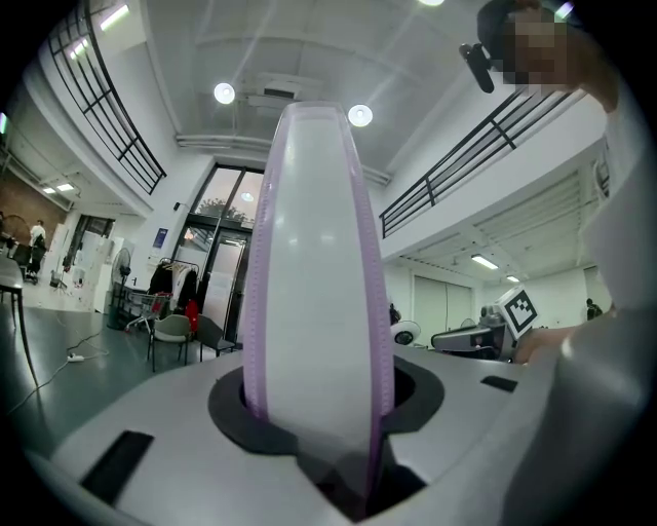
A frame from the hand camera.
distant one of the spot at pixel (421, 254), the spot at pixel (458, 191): The spot at pixel (421, 254).
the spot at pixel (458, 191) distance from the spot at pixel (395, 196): 2.11 metres.
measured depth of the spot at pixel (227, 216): 3.35 metres.
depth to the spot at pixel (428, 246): 2.93 metres.
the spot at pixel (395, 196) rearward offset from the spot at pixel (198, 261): 0.68 metres.
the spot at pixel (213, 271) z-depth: 2.97 metres.
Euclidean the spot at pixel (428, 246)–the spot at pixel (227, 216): 4.68 metres.
